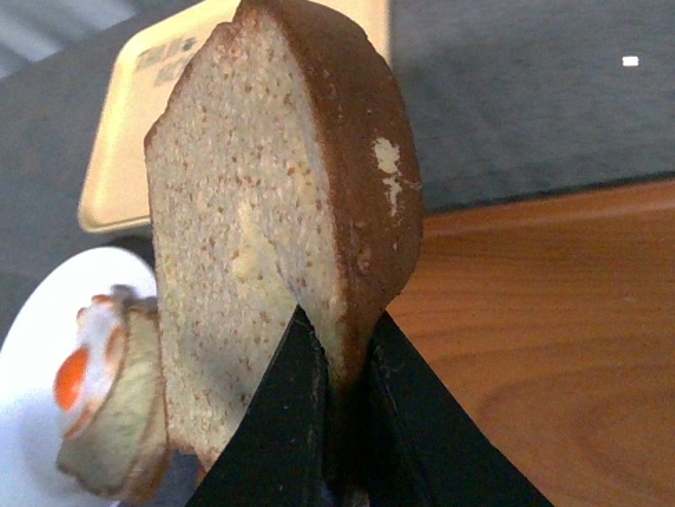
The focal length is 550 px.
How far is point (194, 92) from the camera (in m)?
0.137
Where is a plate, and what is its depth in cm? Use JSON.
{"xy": [21, 428], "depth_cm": 42.7}
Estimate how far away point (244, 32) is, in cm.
10.9
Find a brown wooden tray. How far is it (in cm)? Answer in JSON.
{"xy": [574, 317], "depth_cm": 25.5}
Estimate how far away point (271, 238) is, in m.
0.102
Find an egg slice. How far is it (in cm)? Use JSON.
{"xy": [85, 376], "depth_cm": 34.8}
